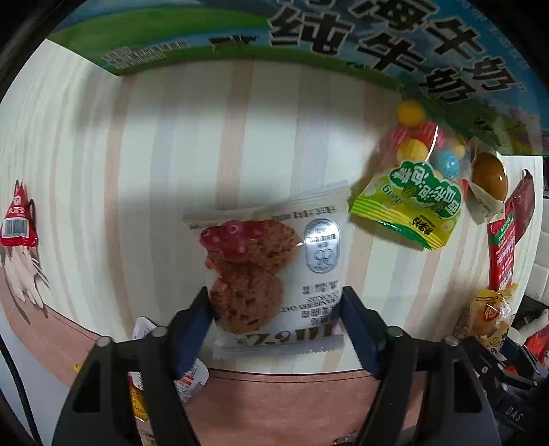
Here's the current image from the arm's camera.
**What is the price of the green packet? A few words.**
Can't tell from the photo

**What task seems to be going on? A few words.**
Picking up a snack packet

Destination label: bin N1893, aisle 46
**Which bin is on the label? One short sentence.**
The label says bin N1893.

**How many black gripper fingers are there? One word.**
Two

**Pick the farther one: the cookie packet @ (271,274) or the surface at (245,373).**
the surface at (245,373)

